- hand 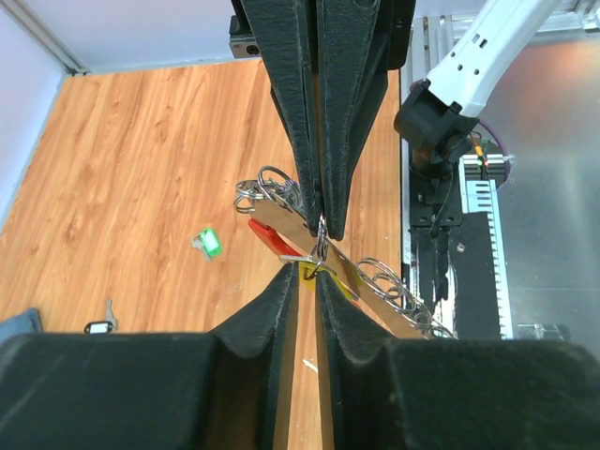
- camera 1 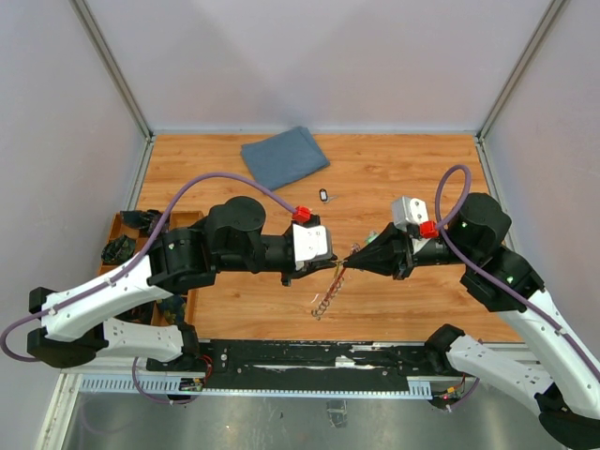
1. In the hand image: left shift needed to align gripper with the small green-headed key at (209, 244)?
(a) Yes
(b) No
a
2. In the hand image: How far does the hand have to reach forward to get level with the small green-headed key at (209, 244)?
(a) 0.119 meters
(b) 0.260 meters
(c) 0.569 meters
b
